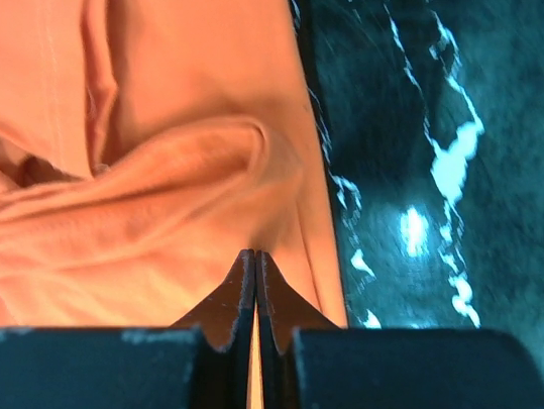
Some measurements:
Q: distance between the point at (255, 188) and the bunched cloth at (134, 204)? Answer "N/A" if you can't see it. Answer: 2.0 inches.
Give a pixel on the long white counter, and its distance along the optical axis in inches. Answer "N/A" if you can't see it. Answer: N/A
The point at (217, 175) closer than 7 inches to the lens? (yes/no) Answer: Yes.
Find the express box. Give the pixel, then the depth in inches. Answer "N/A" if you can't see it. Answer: N/A
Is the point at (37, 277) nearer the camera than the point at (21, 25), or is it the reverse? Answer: The point at (21, 25).
